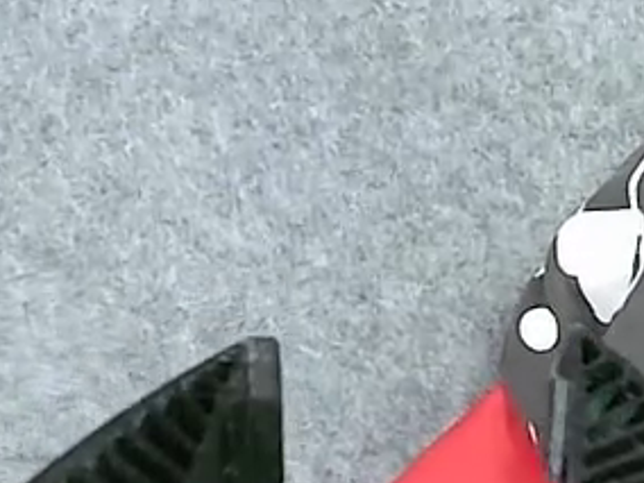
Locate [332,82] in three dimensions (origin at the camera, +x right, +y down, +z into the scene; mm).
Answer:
(3, -48, 308)

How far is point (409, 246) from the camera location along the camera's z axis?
0.295 meters

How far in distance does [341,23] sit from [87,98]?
8.1 cm

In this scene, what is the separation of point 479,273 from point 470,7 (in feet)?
0.269

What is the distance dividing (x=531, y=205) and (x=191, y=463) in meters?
0.203

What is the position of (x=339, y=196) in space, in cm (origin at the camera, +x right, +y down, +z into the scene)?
(0.5, -1.3, 30.0)

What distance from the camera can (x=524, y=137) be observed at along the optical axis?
300 millimetres

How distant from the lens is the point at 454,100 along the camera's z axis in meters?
0.304

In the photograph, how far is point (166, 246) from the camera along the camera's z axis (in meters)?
0.300

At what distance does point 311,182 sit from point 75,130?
74 millimetres

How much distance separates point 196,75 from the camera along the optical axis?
31.1 cm

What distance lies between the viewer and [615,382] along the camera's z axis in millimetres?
121

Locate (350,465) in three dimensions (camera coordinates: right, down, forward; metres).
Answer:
(0.008, 0.060, 0.281)

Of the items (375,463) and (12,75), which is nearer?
(375,463)

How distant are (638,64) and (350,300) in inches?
4.34

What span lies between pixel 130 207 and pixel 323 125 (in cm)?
6.2

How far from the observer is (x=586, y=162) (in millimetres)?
297

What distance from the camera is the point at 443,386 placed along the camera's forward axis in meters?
0.285

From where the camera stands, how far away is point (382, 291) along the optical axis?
0.959 ft
